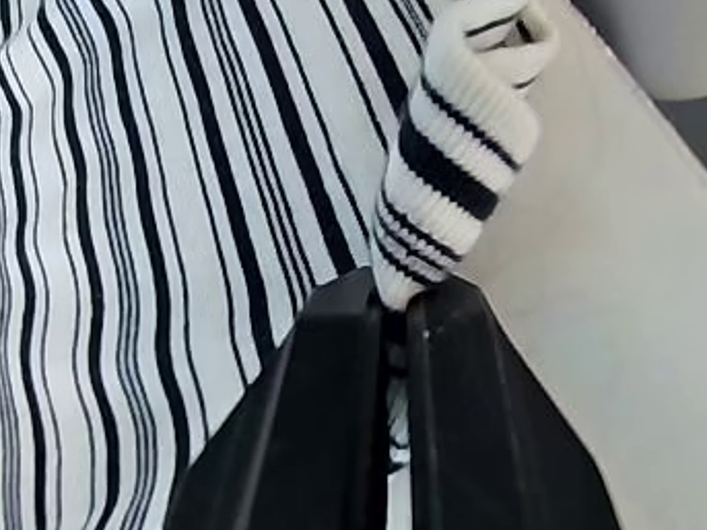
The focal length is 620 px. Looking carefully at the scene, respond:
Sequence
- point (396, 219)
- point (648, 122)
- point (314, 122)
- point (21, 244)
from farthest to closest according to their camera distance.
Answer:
point (21, 244) → point (314, 122) → point (648, 122) → point (396, 219)

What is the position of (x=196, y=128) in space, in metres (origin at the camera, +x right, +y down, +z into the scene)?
(-0.034, -0.030, 0.140)

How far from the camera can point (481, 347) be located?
6.7cm

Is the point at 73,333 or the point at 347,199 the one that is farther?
the point at 73,333

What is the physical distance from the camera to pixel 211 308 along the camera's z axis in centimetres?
12.6

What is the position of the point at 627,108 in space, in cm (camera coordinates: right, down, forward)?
(4.5, -2.6, 9.7)

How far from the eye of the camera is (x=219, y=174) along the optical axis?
13.3 centimetres

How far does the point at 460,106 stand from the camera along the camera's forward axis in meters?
0.070

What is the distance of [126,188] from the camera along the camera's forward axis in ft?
0.490

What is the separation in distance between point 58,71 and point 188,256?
79 millimetres

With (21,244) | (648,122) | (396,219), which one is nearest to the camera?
(396,219)

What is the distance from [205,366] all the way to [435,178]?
2.71 inches

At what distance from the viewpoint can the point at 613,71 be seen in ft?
0.327

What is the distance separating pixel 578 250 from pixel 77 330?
0.110 m

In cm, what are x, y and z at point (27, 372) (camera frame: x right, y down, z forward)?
(-7.3, 2.4, 15.1)

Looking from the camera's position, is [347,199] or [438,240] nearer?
[438,240]

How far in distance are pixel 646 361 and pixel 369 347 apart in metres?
0.047

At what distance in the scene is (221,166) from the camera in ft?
0.437

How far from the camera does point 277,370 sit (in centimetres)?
6.7

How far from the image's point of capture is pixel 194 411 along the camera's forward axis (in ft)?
0.393

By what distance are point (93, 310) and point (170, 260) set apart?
2.3 centimetres

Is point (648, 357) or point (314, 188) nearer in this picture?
point (648, 357)

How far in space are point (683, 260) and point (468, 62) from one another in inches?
1.84
